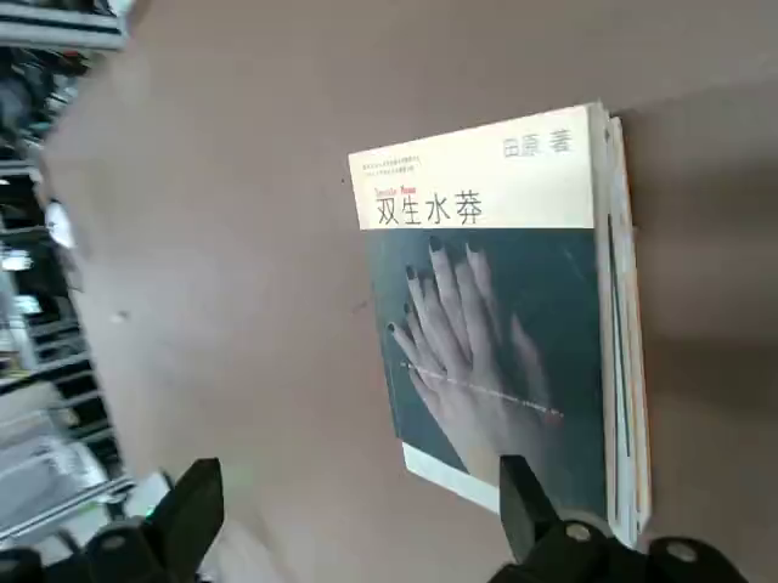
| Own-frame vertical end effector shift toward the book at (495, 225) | up |
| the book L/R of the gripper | right |
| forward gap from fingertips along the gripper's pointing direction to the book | 9.1 cm |
